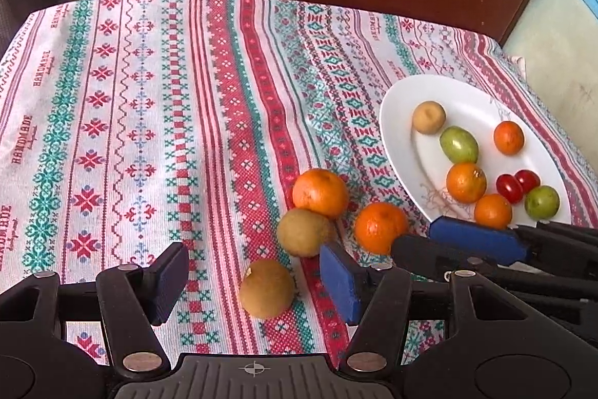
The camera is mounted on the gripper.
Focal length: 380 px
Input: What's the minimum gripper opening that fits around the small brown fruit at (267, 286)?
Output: about 26 mm
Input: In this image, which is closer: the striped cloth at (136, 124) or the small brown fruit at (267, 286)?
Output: the small brown fruit
